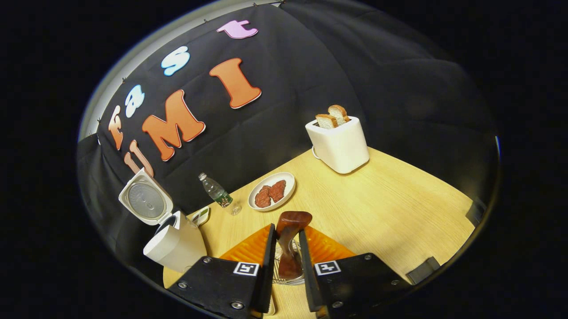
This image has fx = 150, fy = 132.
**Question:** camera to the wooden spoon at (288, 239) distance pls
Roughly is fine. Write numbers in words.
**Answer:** twelve centimetres

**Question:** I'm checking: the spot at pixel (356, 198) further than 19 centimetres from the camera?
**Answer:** yes

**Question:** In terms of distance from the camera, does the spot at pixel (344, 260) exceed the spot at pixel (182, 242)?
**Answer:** no

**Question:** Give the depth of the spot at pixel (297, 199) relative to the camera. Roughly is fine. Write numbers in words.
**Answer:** forty-two centimetres

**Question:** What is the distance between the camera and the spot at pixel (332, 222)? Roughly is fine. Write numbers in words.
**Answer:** twenty-eight centimetres

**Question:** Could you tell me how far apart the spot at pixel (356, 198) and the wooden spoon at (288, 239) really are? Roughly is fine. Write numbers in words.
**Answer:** twenty-four centimetres

